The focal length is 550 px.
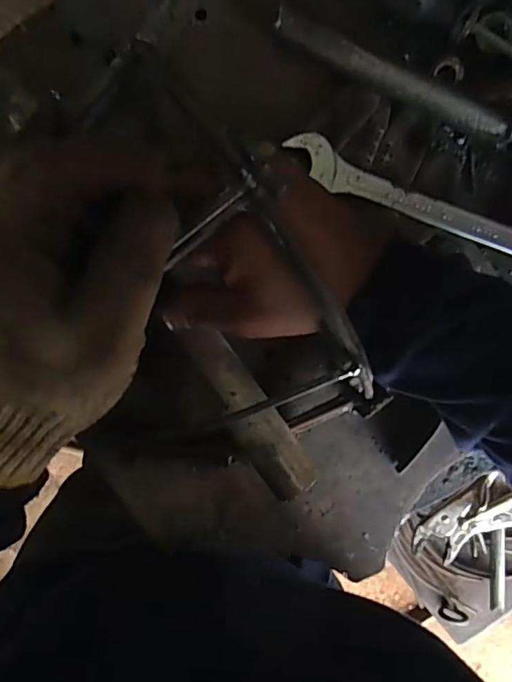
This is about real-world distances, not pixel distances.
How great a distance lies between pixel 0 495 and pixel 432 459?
10.72 inches

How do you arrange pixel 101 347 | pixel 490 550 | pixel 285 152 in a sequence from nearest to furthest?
pixel 101 347
pixel 285 152
pixel 490 550

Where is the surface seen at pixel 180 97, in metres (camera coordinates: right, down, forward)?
(-0.046, -0.150, 0.366)

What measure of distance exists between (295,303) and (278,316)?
0.013m

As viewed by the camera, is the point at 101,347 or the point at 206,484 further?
the point at 206,484

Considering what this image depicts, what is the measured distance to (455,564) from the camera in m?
0.693

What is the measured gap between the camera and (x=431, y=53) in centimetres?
38.2

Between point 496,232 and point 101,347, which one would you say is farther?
point 496,232

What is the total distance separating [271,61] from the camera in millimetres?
362

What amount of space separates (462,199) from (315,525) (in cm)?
24.5

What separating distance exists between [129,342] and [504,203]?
29.3cm

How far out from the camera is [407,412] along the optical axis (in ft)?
1.225

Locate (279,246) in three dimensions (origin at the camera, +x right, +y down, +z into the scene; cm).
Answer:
(1.1, -4.2, 25.6)

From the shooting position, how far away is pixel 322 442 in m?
0.378

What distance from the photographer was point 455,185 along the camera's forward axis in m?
0.374

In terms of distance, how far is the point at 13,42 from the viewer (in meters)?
0.374

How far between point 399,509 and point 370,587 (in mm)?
1016

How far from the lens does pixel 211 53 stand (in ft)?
1.200

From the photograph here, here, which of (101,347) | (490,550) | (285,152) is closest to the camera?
(101,347)

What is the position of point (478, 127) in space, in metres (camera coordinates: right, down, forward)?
(0.139, -0.131, 0.352)

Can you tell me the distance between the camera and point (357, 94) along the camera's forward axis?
36.0 cm

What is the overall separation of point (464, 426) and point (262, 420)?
11.6 cm

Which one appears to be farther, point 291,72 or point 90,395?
point 291,72
